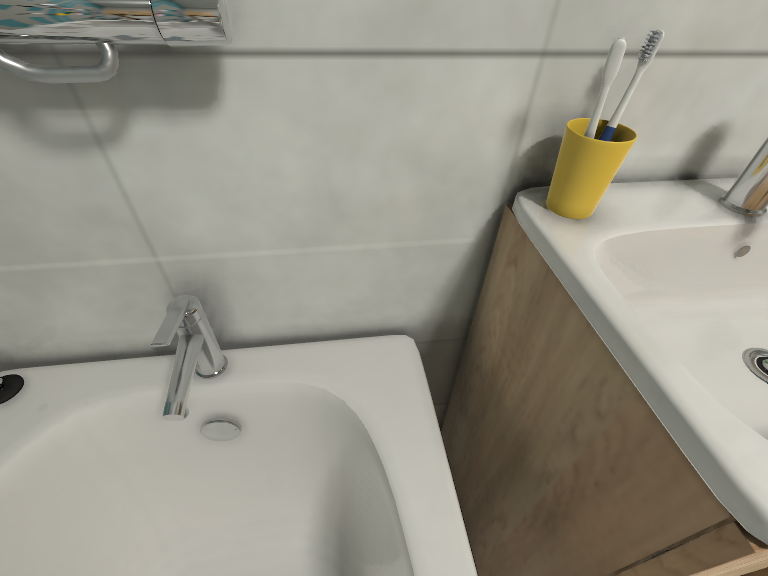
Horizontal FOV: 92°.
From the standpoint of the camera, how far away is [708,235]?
48.2 cm

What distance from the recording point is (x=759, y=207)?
1.571 feet

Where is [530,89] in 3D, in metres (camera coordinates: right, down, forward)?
(0.173, -0.235, 0.442)

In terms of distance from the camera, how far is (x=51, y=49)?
35.6cm

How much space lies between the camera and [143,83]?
0.39 metres

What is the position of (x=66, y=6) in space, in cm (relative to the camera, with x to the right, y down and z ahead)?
(-23.5, -20.8, 27.7)

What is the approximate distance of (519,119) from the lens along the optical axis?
1.526 ft

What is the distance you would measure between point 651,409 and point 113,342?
750mm

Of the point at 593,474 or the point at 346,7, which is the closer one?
the point at 346,7

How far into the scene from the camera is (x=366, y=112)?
17.10 inches

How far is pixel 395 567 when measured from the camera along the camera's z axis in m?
0.53

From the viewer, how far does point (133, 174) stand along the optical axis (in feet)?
1.46

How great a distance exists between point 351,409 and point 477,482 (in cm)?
35.8

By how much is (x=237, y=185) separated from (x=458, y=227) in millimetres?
315

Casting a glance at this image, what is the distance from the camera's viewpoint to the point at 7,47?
35.0cm

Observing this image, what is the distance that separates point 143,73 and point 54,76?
0.09 m

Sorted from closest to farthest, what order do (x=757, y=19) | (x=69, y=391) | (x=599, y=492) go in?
(x=599, y=492) < (x=757, y=19) < (x=69, y=391)

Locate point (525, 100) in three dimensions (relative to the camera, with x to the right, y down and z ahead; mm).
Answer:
(170, -226, 450)

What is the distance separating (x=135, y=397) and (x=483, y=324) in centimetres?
58.9

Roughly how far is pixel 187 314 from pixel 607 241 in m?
0.56

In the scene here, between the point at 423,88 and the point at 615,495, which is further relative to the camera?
the point at 423,88

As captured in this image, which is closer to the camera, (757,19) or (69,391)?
(757,19)

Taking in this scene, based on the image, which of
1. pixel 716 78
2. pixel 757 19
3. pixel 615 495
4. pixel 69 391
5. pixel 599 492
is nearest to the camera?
pixel 615 495
